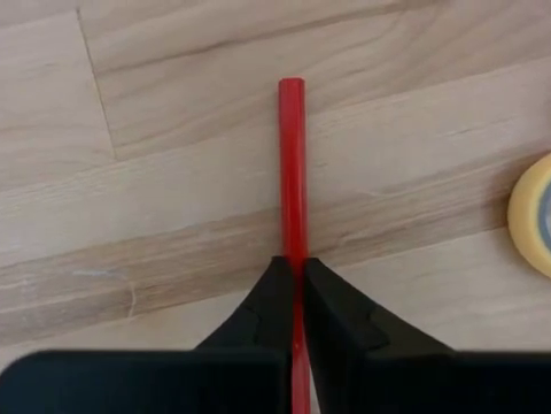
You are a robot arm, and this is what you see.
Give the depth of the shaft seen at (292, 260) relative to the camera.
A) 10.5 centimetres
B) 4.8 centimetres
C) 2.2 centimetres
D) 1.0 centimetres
A)

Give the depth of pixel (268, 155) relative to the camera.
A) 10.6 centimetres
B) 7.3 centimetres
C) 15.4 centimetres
A)

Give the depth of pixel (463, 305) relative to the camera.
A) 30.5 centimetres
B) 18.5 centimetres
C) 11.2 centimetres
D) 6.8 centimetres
C)

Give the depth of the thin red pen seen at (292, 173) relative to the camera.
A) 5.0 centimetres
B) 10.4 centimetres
B)

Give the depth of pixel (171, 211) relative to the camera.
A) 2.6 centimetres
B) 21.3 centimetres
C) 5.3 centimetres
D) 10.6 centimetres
D)

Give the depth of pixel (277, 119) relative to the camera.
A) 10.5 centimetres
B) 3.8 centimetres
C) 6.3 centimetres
A)

